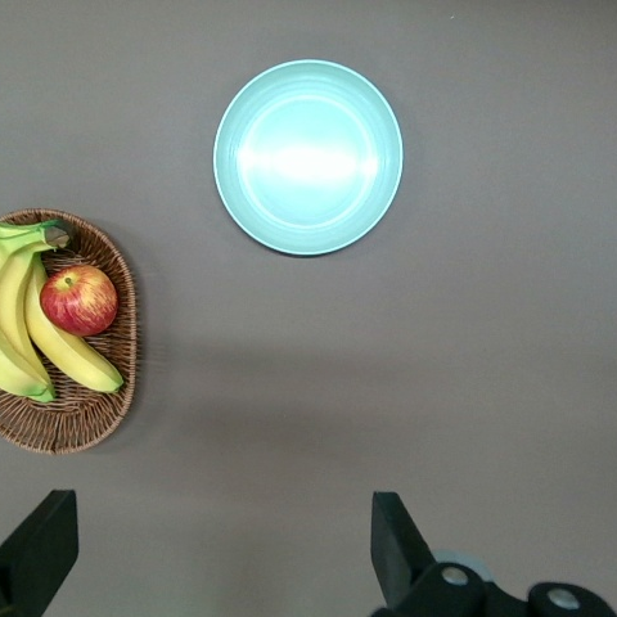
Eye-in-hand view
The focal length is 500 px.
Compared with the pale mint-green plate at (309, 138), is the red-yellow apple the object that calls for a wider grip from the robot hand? no
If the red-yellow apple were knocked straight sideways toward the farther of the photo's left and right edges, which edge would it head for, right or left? right
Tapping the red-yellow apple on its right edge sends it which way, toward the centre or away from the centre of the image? away from the centre
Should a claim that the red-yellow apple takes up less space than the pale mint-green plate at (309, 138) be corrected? no
